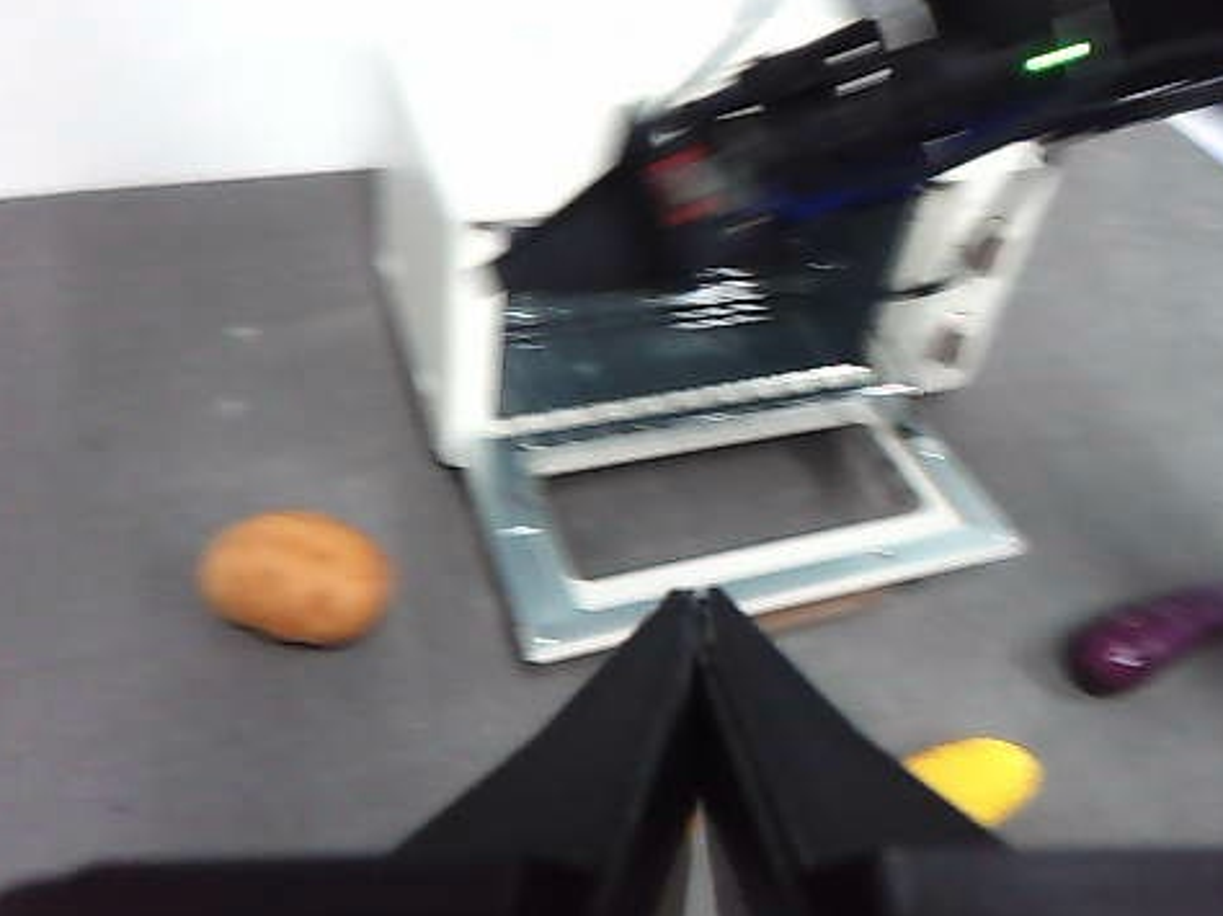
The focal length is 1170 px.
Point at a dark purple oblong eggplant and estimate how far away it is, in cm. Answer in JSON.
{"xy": [1154, 633], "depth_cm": 65.2}
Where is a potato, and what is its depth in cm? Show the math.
Location: (295, 576)
Edges: (199, 577), (390, 577)
Size in pixels = 390 − 199 = 191 px
True size ≈ 9.1 cm
Depth = focal length × true size / size in pixels = 1170 × 9.1 / 191 = 55.7 cm
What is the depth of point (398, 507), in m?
0.686
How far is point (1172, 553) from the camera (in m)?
0.751
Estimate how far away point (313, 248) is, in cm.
85.8
